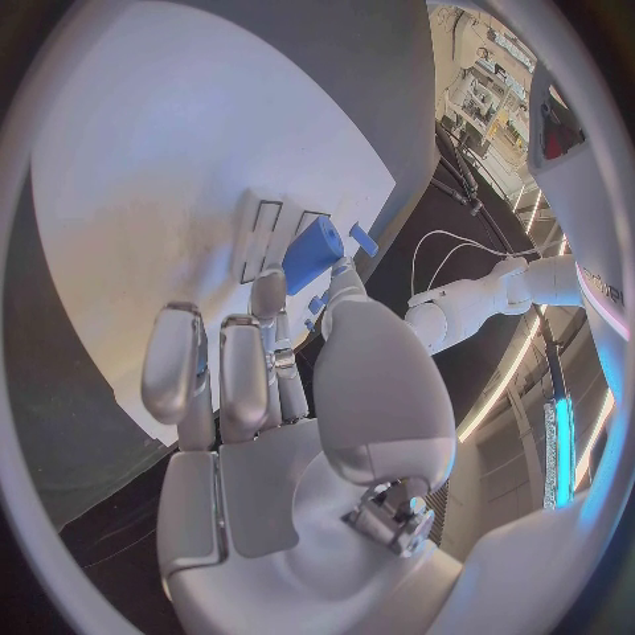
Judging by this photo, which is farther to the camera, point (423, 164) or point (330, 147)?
point (423, 164)

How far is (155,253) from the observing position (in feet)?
0.233

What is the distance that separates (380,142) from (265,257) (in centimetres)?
16.8

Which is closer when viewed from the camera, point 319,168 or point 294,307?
point 319,168

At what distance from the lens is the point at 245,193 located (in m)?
0.093

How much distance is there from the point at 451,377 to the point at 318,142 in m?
1.247

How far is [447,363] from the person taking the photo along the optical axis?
892 millimetres

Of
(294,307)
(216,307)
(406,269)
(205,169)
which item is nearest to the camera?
(205,169)

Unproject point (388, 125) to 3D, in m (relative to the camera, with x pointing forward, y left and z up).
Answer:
(0.145, -0.086, 0.172)

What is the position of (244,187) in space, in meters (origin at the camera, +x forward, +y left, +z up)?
(0.090, 0.040, 0.061)

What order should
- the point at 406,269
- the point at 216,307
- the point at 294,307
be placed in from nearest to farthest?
the point at 216,307, the point at 294,307, the point at 406,269

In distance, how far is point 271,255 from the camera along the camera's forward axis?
138 mm

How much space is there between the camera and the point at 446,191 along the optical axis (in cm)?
50.9

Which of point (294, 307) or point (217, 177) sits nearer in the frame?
point (217, 177)

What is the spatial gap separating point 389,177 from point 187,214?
0.281 meters

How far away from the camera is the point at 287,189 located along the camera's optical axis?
115 millimetres

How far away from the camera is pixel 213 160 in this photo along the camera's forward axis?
67mm

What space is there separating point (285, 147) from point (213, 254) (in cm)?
7.1

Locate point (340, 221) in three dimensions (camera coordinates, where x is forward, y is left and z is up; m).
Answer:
(0.205, -0.035, 0.093)

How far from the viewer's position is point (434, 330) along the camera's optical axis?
31.1cm

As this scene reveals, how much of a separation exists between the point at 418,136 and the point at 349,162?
20.4 centimetres

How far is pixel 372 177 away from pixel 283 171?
148mm

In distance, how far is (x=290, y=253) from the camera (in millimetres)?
138
